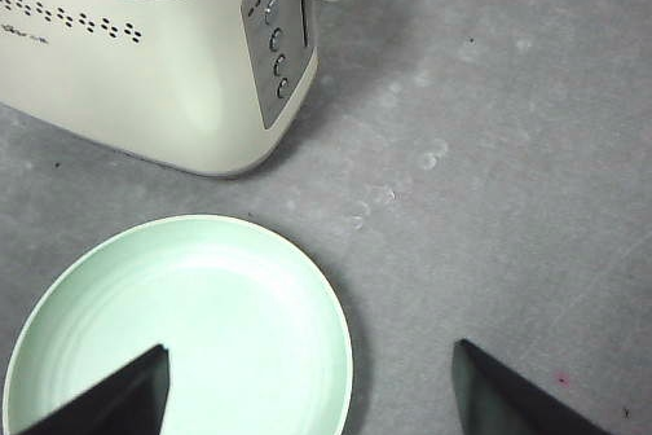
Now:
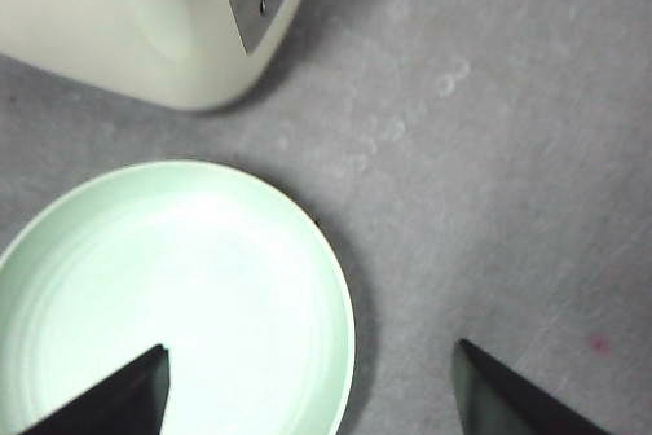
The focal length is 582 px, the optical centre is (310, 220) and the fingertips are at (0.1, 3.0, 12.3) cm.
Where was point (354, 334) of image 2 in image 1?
[352, 363]
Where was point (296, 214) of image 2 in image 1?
[302, 260]
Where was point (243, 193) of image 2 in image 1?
[257, 243]
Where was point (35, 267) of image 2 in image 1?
[72, 305]
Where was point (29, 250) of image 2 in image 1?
[67, 290]
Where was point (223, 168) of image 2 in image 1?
[239, 222]
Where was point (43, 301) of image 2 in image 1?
[76, 335]
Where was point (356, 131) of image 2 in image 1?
[353, 196]
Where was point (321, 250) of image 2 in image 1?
[323, 291]
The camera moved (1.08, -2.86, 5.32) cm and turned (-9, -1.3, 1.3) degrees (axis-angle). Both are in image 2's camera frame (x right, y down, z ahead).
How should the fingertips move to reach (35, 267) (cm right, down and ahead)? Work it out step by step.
Same point in image 1: (72, 305)
Lens distortion: small
Corrected for the turn = (72, 305) rotated by (9, 1.3, -1.3) degrees = (91, 218)
Parallax in x = 91 − 35 = 56 px
Pixels from centre = 91 − 310 = -219 px
Depth = (focal length × move right − pixels from centre × move ahead) / parallax = (582 × 1.08 − (-219) × 5.32) / 56 = (628.56 − (-1165.08)) / 56 = 1793.64 / 56 = 32.0 cm
Right of the camera = (x − centre x) × depth / focal length = (35 − 310) × 32.0 / 582 = -15.1 cm
Down from the camera = (y − centre y) × depth / focal length = (267 − 220) × 32.0 / 582 = 2.6 cm
From the fingertips = (right, down, depth) − fingertips = (-15.1, 2.6, 32.0) − (0.1, 3.0, 12.3) = (-15.2, -0.4, 19.7) cm
Between the fingers? no
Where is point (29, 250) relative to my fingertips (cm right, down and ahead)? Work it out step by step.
Same point in image 1: (67, 290)
Lens distortion: small
Corrected for the turn = (67, 290) rotated by (9, 1.3, -1.3) degrees = (85, 203)
Parallax in x = 85 − 29 = 56 px
Pixels from centre = 85 − 310 = -225 px
Depth = (focal length × move right − pixels from centre × move ahead) / parallax = (582 × 1.08 − (-225) × 5.32) / 56 = (628.56 − (-1197)) / 56 = 1825.56 / 56 = 32.6 cm
Right of the camera = (x − centre x) × depth / focal length = (29 − 310) × 32.6 / 582 = -15.7 cm
Down from the camera = (y − centre y) × depth / focal length = (250 − 220) × 32.6 / 582 = 1.7 cm
From the fingertips = (right, down, depth) − fingertips = (-15.7, 1.7, 32.6) − (0.1, 3.0, 12.3) = (-15.8, -1.3, 20.3) cm
Between the fingers? no
